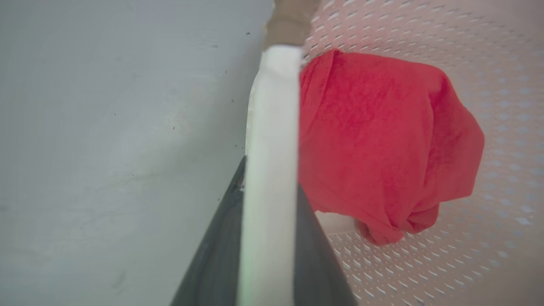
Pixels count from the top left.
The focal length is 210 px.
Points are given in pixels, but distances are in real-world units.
Could you work out the distance between the spot at pixel <367, 82> and the spot at pixel <447, 175>? A rough figure will do. Write numbers in words.
Five inches
Could you work out the distance between the spot at pixel <355, 184> and the spot at pixel <308, 164>? A rough figure will do. Write numbers in words.
Two inches
Depth estimate for the spot at pixel <447, 175>, please. A rough figure will do. Write numbers in words.
Nine inches
The spot at pixel <353, 162> is how far from the camera? A rough figure will do. Write numbers in words.
Eight inches
